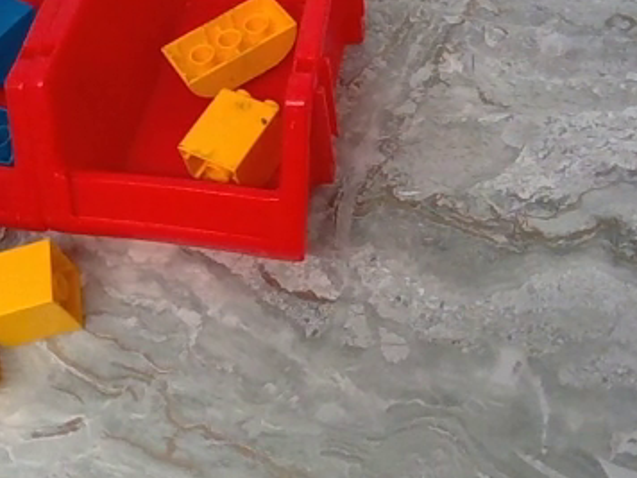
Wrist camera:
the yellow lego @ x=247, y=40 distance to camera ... 13.9 inches
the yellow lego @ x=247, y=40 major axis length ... 2.5 inches
